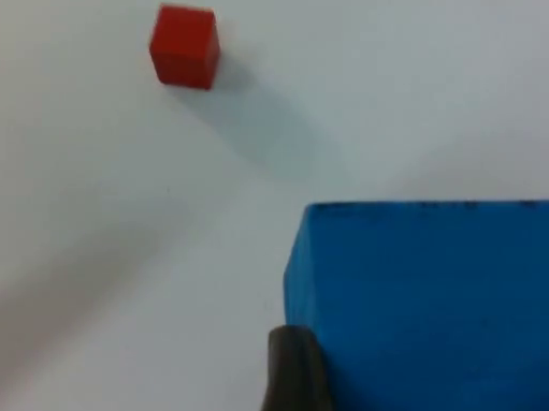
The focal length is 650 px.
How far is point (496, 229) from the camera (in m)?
0.110
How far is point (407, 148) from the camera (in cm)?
31.9
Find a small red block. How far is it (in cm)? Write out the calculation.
Pixel: (184, 46)
Edge pixels: (179, 85), (191, 7)
Size in the image = √((191 - 179)² + (85 - 7)²) = 79 px
True size ≈ 4.0 cm
Depth = focal length × true size / size in the image = 650 × 4.0 / 79 = 32.9 cm
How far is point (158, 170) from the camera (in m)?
0.327
